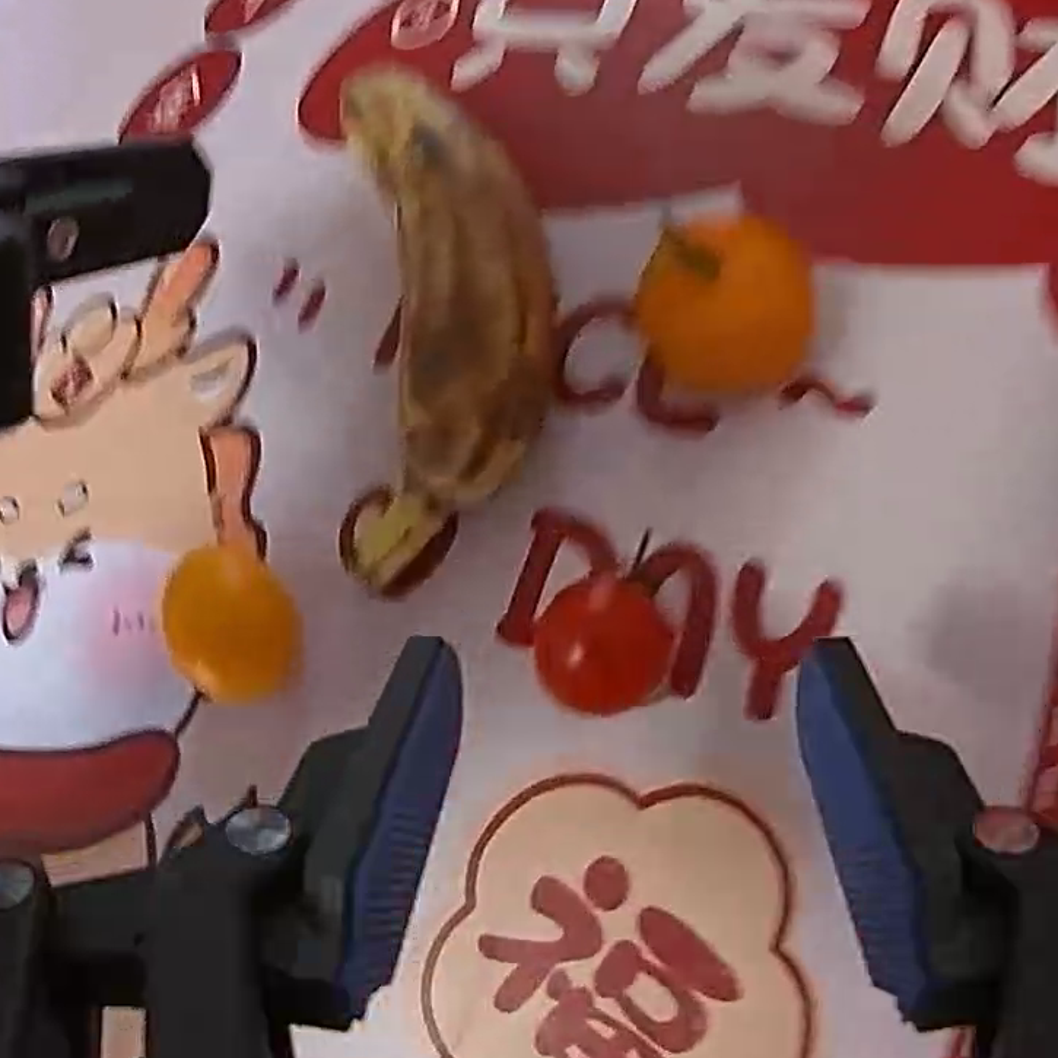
Input: Should the operator aim the camera further right or left to push the mandarin at pixel (724, 302) out of the frame sooner?
Output: left
Input: If a person has spotted the cherry tomato at pixel (600, 642), is looking leftward in the picture the right advice for finding the small orange fruit at pixel (232, 623)?
Output: yes
Input: With x increasing rightward, is the step dx from the mandarin at pixel (724, 302) to the image centre positive?
Output: no
Input: Suppose the small orange fruit at pixel (232, 623) is rotated so it points at the cherry tomato at pixel (600, 642). Does it then point left or right in the camera's view?
Output: right
